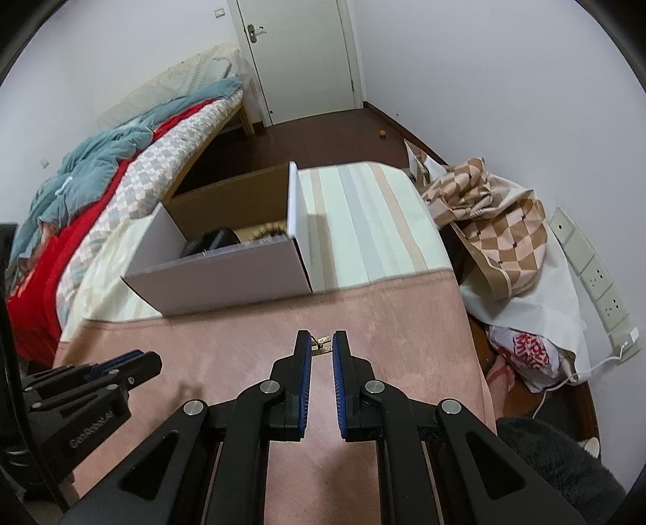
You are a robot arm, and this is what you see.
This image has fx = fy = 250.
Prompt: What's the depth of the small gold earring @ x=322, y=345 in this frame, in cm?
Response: 13.0 cm

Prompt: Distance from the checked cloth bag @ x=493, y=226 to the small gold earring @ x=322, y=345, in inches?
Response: 24.6 in

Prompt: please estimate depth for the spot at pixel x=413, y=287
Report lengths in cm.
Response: 20.8 cm

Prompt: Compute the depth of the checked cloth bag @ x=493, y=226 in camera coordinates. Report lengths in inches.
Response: 21.0 in

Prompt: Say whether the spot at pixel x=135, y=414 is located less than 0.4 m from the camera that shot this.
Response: yes

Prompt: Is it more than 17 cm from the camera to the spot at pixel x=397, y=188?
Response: yes

